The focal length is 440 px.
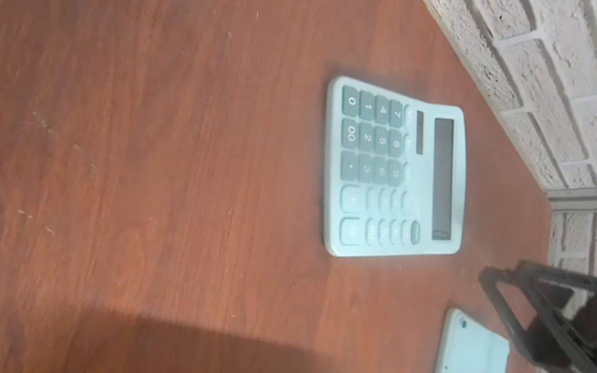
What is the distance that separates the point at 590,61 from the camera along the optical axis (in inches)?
20.90

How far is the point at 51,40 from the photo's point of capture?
0.19 metres

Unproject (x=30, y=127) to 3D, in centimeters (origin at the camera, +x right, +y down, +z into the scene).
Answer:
(-11.1, -2.2, 18.1)

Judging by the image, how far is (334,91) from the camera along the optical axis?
0.33m

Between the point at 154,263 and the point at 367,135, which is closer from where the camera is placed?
the point at 154,263

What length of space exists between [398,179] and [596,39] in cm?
30.9

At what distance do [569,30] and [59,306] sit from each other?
1.761ft

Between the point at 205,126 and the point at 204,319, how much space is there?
0.10m

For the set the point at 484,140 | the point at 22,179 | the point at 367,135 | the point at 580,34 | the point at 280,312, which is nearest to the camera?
the point at 22,179

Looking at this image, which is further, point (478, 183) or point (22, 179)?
point (478, 183)

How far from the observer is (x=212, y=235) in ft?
0.82

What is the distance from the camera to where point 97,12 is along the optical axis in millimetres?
208

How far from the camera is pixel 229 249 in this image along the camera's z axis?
258mm

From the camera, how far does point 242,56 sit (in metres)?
0.28

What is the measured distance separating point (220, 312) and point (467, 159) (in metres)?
0.37

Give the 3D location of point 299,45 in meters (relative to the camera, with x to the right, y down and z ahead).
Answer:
(0.000, -0.088, 0.315)

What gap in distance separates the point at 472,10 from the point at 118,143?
1.388ft

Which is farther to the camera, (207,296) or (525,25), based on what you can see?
(525,25)

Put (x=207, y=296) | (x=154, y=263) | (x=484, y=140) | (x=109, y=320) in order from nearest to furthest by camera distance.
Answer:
(x=109, y=320) < (x=154, y=263) < (x=207, y=296) < (x=484, y=140)

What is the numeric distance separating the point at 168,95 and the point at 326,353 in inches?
8.04

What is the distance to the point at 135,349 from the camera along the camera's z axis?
0.21 meters

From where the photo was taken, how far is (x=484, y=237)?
563mm

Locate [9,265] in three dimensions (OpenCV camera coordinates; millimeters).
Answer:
(-117, 30, 171)
